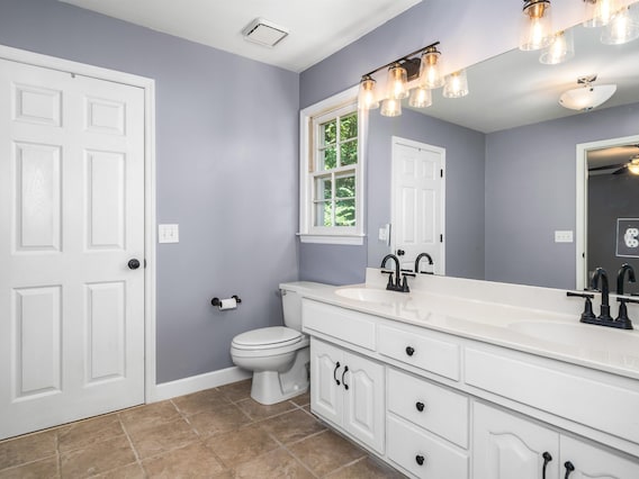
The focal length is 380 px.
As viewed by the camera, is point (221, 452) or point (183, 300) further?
point (183, 300)

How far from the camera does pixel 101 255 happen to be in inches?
92.4

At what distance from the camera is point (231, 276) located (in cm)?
284

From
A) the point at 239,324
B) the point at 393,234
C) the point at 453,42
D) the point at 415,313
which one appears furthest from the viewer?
the point at 239,324

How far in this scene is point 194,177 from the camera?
2657 millimetres

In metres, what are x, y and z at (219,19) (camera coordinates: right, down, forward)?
(-0.62, -1.37, 2.36)

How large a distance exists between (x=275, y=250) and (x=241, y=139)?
35.1 inches

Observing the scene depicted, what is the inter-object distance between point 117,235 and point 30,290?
0.54 meters

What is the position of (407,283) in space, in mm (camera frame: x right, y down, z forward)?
(524, 263, 2232)

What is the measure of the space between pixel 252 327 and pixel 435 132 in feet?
6.36

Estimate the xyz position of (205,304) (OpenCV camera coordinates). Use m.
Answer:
(-0.82, 0.47, 2.73)

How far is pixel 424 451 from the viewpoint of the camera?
5.01ft

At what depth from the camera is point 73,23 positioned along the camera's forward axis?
2230mm

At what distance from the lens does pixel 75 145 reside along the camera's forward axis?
225 centimetres

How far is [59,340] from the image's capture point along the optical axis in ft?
7.31

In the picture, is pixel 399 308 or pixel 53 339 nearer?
pixel 399 308

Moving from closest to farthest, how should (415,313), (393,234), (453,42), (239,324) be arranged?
(415,313) < (453,42) < (393,234) < (239,324)

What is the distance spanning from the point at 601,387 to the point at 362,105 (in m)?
1.98

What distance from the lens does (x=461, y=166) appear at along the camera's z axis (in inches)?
77.4

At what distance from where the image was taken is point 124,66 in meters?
2.40

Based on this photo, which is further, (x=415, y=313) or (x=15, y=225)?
(x=15, y=225)

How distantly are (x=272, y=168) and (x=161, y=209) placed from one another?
92 cm

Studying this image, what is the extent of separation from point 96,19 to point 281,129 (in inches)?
53.8
